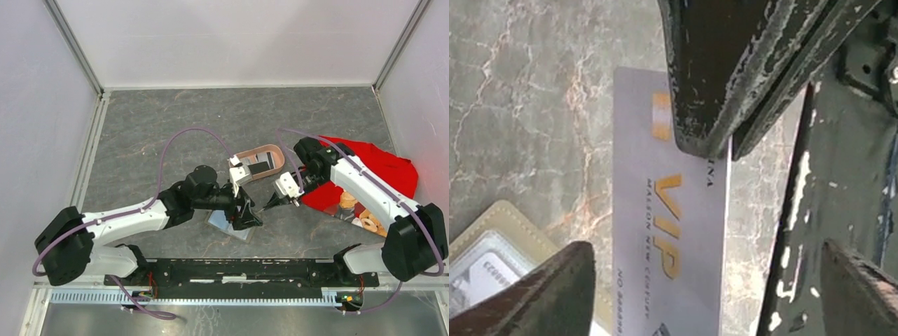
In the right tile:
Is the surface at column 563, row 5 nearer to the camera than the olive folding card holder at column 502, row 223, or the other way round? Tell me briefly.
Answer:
The olive folding card holder at column 502, row 223 is closer.
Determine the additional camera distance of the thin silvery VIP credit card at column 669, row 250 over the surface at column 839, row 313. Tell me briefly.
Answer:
2.0cm behind.
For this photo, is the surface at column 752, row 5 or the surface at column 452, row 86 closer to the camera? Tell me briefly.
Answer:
The surface at column 752, row 5 is the nearer one.
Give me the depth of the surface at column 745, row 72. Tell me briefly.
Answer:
Somewhere near 9.8cm.
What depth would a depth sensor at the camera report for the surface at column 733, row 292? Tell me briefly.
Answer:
Close to 28.2cm.
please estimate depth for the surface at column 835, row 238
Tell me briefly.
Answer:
The surface at column 835, row 238 sits about 31.2cm away.
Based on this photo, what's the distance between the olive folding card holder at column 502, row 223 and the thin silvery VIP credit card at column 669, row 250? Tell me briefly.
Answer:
Somewhere around 12.9cm.
